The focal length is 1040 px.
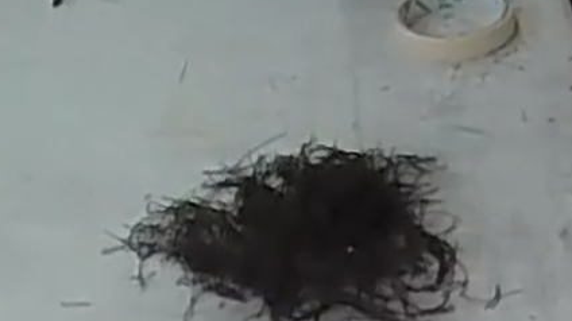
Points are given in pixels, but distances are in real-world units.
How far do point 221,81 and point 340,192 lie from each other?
0.186 meters

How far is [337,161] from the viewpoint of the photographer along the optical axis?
0.632 meters

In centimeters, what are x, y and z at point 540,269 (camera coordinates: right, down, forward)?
(13.5, 5.8, 54.2)

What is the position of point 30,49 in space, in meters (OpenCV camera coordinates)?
(-0.199, -0.088, 0.860)

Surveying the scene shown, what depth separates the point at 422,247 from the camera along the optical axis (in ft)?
1.855

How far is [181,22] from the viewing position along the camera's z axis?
2.723 ft

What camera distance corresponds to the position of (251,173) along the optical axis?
2.136 feet

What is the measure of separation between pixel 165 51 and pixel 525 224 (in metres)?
0.340

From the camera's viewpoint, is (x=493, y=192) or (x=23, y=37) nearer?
(x=493, y=192)

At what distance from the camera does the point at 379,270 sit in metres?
0.557

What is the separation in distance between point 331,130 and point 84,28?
288 millimetres

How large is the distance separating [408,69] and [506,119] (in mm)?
97

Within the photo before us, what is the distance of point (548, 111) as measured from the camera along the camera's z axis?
64.9cm

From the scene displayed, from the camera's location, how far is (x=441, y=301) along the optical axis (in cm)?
53.4

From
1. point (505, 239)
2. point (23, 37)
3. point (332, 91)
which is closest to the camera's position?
point (505, 239)

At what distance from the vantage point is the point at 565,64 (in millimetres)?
686

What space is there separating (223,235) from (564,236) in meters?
0.192

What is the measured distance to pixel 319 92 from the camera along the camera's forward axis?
2.339 ft

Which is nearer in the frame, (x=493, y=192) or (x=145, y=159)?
(x=493, y=192)

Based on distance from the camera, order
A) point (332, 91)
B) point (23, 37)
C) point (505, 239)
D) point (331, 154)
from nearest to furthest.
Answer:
point (505, 239)
point (331, 154)
point (332, 91)
point (23, 37)

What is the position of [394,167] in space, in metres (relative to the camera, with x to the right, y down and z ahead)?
(0.066, 0.004, 0.632)

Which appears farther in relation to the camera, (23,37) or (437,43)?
(23,37)
